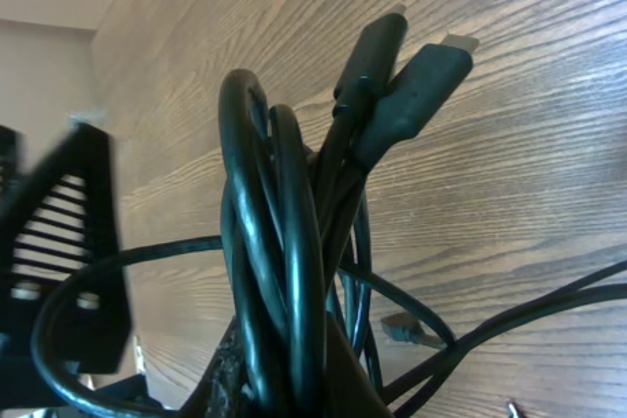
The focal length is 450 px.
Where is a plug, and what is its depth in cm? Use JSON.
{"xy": [425, 82], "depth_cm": 9.4}
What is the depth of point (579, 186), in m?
0.27
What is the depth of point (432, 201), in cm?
35.6
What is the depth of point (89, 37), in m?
1.02
